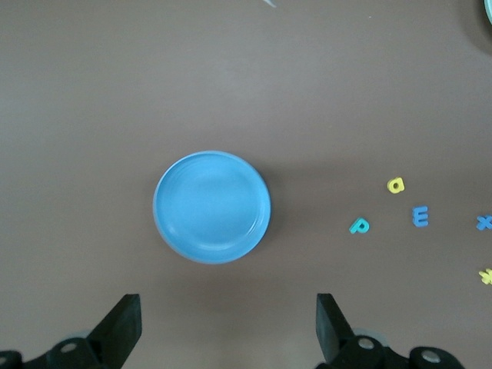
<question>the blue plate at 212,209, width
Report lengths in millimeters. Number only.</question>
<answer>198</answer>
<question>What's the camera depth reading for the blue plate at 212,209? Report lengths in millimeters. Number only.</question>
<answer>524</answer>
